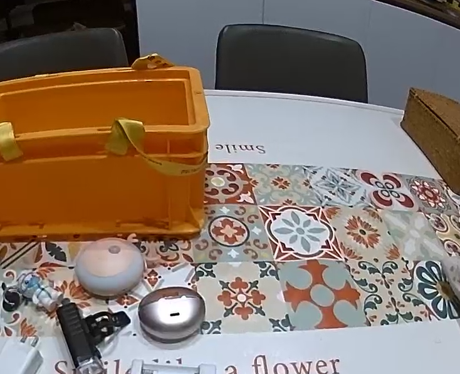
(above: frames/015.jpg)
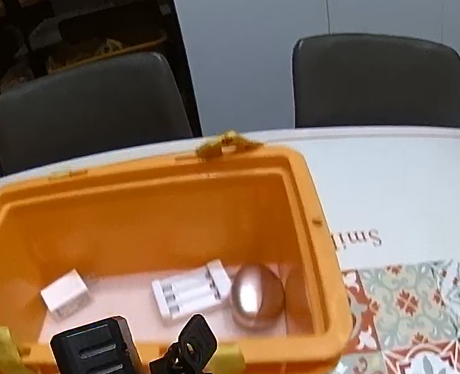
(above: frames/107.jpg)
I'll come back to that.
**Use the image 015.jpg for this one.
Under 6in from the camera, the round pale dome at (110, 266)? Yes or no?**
no

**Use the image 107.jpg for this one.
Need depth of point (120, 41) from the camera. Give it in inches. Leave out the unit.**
45.1

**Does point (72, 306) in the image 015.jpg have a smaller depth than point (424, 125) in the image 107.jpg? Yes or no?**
yes

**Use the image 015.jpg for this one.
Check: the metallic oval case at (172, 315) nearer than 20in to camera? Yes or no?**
yes

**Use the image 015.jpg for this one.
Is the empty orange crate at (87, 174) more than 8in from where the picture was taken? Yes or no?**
yes

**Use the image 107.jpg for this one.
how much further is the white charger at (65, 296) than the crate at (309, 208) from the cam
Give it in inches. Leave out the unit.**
3.4

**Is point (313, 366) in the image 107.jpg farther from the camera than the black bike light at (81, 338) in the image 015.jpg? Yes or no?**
no

